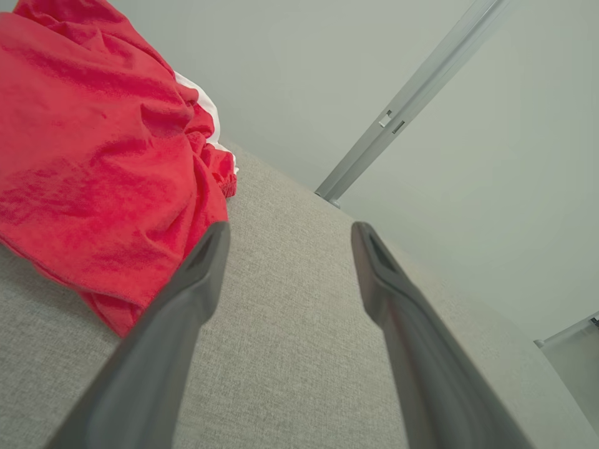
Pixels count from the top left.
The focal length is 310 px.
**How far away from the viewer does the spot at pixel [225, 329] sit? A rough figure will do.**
around 21 cm

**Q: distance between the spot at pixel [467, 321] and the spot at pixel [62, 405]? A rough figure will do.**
around 50 cm

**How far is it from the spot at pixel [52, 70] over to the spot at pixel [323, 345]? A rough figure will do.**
around 28 cm

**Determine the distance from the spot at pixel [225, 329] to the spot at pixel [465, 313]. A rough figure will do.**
around 42 cm

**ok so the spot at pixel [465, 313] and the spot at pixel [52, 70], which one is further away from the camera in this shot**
the spot at pixel [465, 313]

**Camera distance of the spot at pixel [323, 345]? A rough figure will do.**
around 26 cm

